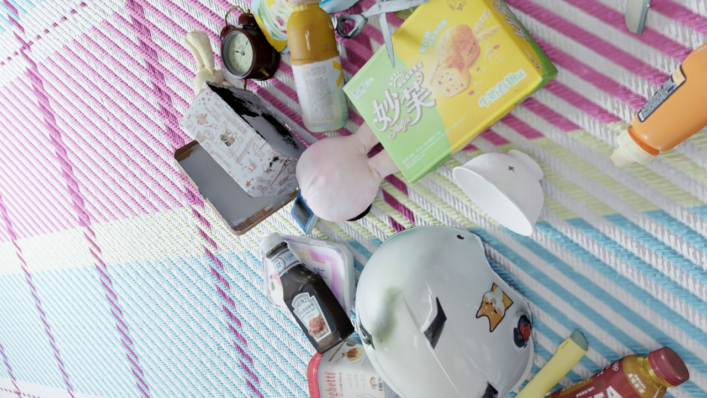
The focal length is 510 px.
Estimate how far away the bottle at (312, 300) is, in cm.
78.0
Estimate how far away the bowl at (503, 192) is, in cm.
60.0
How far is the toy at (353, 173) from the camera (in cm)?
71.1
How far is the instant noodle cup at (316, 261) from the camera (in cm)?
83.0
